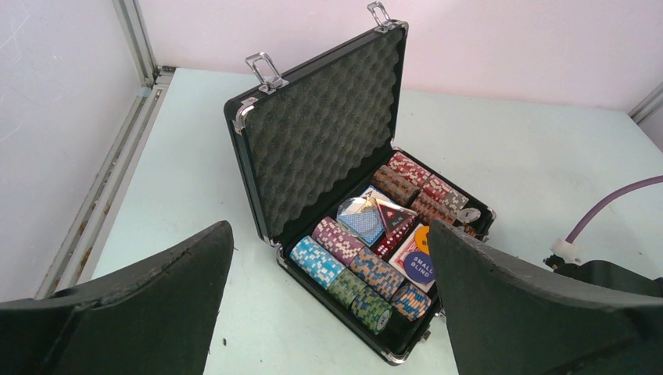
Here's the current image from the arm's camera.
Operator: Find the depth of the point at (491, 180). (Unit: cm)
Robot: 63.4
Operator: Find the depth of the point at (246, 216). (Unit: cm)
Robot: 51.0
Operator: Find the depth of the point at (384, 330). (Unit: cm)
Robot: 42.1
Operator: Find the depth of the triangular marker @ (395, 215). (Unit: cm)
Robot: 51.0
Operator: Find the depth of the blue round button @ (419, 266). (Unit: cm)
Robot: 46.6
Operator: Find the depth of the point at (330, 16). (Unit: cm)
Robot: 64.3
